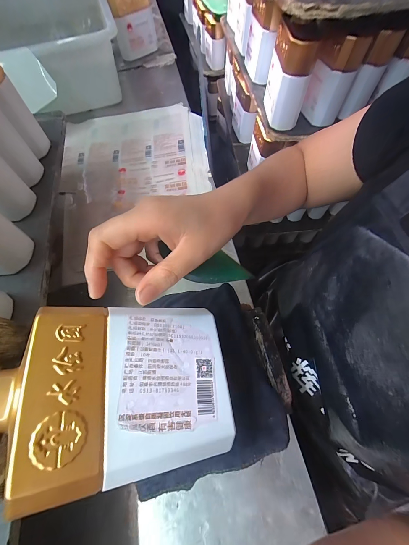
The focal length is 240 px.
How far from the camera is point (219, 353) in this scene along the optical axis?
201mm

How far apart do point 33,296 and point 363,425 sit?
332 mm

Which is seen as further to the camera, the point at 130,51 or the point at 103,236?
the point at 130,51

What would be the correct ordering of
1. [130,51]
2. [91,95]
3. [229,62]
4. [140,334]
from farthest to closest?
[229,62] → [130,51] → [91,95] → [140,334]

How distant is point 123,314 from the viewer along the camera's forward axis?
182 mm

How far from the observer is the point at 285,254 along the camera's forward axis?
506 millimetres

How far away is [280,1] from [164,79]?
0.475 m

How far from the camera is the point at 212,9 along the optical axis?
0.829 metres

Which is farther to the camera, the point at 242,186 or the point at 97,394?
the point at 242,186

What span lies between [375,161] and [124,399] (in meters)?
0.300

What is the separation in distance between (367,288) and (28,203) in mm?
392

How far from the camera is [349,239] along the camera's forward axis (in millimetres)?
224

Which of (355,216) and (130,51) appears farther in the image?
(130,51)

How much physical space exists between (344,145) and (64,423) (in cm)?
34.6

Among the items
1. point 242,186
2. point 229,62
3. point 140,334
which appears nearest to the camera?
point 140,334

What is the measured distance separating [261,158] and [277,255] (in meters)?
0.243

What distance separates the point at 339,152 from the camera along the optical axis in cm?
26.6

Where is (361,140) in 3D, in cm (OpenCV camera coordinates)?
(15.7, -13.2, 23.9)

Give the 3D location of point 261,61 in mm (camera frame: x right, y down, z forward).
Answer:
(122, -451, 509)

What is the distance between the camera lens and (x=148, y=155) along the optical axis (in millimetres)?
528

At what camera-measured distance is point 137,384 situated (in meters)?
0.163

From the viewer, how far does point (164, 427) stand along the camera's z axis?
0.520 ft

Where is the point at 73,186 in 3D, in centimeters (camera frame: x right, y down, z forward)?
(-27.3, -17.9, 49.7)
